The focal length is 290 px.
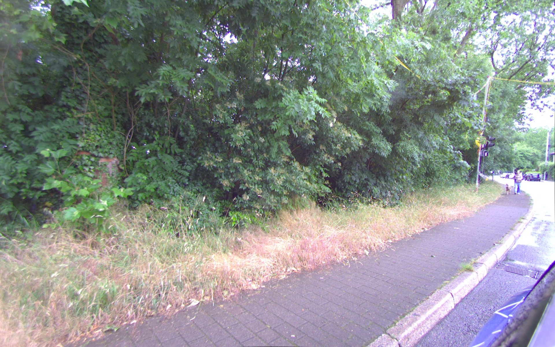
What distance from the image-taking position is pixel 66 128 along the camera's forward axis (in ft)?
11.9

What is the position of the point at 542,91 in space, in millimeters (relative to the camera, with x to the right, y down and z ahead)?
(19324, -5452, 20644)

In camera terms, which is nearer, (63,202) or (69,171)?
(63,202)

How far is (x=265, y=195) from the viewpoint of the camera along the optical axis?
5112mm

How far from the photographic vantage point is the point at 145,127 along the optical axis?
4.23 m

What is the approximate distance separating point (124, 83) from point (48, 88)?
964 millimetres

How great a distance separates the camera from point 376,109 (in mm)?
6711

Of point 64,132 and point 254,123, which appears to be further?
point 254,123

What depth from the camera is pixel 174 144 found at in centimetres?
470

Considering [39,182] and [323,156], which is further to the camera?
[323,156]

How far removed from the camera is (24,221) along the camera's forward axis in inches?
141

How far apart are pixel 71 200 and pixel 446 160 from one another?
38.2 ft

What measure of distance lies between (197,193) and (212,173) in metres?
0.42

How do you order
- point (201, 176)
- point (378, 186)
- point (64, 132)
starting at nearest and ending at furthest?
1. point (64, 132)
2. point (201, 176)
3. point (378, 186)

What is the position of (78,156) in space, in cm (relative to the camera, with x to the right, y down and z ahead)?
(-259, -18, 381)

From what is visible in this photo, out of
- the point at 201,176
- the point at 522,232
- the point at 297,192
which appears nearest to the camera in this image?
the point at 201,176

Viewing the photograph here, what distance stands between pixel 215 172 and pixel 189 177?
533 mm

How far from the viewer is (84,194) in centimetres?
332

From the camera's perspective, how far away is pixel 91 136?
3.90 m

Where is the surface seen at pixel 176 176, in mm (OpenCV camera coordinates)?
(-1549, 91, 4548)

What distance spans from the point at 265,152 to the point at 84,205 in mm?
2856

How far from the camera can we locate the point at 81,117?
384cm

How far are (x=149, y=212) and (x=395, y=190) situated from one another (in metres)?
7.70
